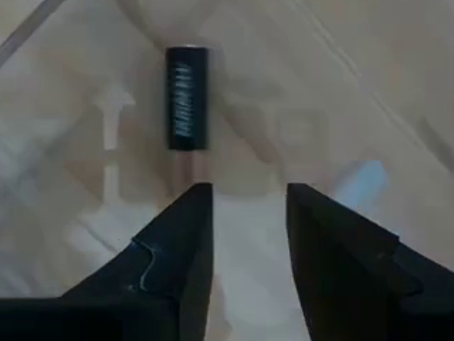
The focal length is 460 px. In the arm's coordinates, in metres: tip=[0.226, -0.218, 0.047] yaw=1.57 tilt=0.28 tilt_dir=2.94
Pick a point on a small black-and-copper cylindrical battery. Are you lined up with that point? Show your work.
Small black-and-copper cylindrical battery: at (187, 57)
Spot straight below the gripper: (223, 163)
Error right in the image: about -0.013 m
Error up in the image: about 0.036 m
Image right, in the arm's axes = (cos(yaw), sin(yaw)) = (cos(1.57), sin(1.57)) = (0.001, 1.000)
Image up, in the arm's axes = (-sin(yaw), cos(yaw)) = (-1.000, 0.001)
Move = error right * image right + error up * image up = -0.013 * (0.001, 1.000) + 0.036 * (-1.000, 0.001) = (-0.036, -0.013) m
Target = tip + move = (0.226, -0.218) + (-0.036, -0.013) = (0.190, -0.231) m
Length of the move = sqrt((-0.036)^2 + (-0.013)^2) = 0.038 m
Lined up (within 0.02 m)? 0.038 >= 0.02, so no
